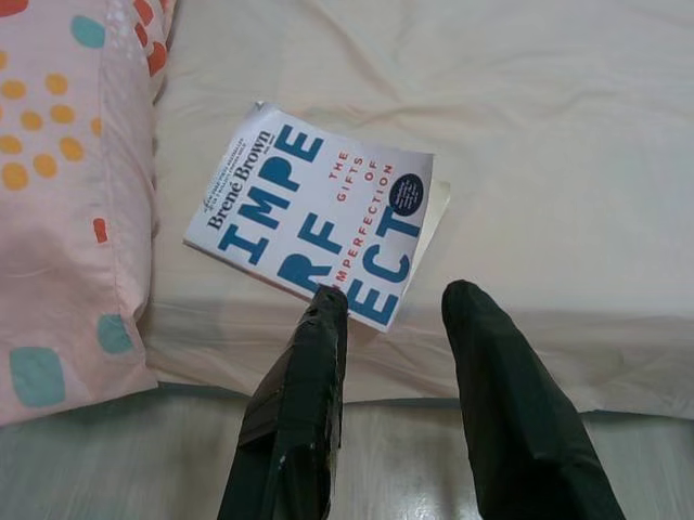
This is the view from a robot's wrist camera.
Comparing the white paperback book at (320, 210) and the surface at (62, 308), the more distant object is the white paperback book at (320, 210).
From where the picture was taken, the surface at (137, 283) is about 12.3 inches away.
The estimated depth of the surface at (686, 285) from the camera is 14.8 inches.
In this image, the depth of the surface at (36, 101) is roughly 11.9 inches.
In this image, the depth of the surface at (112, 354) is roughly 12.5 inches.
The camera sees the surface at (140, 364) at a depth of 13.1 inches.
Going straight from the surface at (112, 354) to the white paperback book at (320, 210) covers 7.7 inches.
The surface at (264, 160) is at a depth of 15.9 inches.
